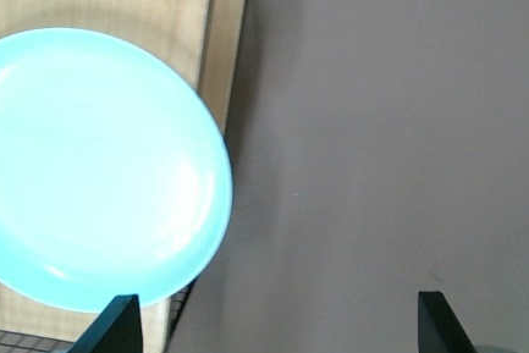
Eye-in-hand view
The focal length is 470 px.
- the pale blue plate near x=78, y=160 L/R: Left.
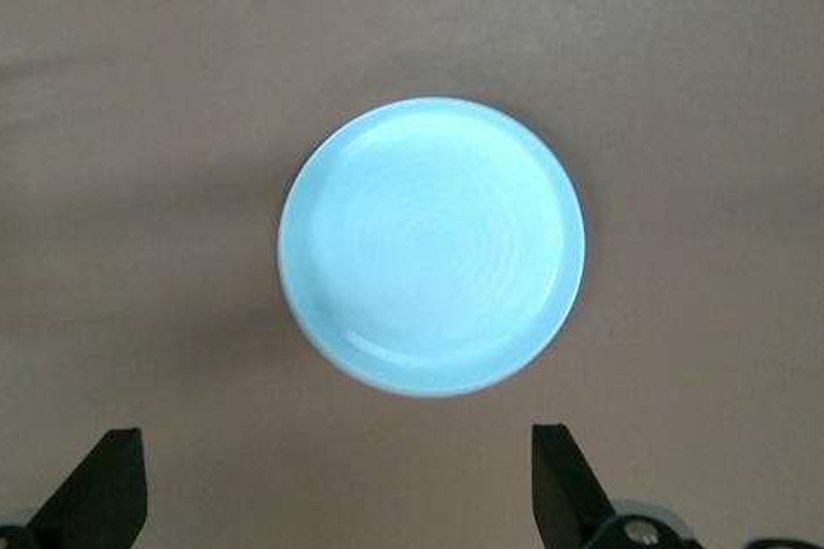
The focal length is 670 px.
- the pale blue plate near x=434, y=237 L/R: Right.
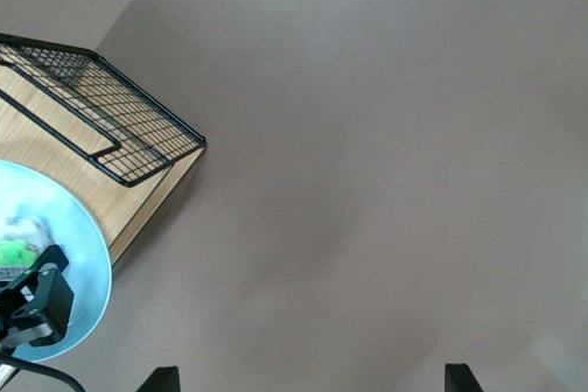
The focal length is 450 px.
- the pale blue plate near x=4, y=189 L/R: Left.
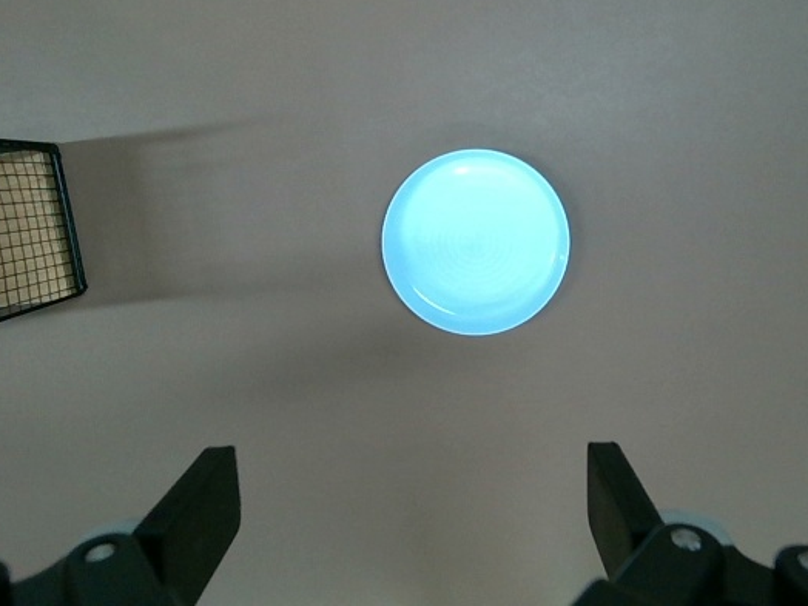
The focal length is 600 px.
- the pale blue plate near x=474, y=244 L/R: Right.
